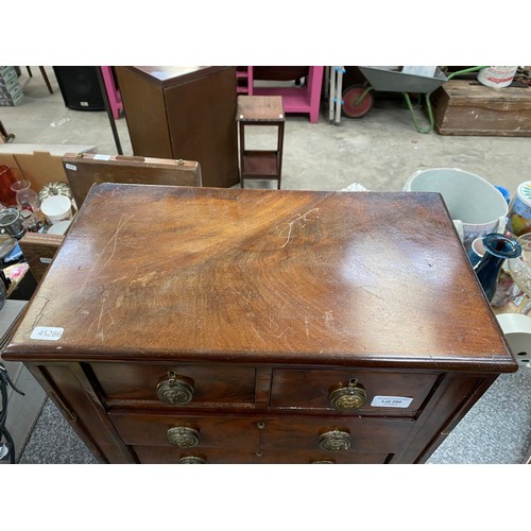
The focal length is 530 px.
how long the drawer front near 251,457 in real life approximately 524 mm
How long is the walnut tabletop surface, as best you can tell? approximately 755 mm
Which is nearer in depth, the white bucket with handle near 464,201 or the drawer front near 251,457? the drawer front
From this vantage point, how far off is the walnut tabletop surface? approximately 919 mm
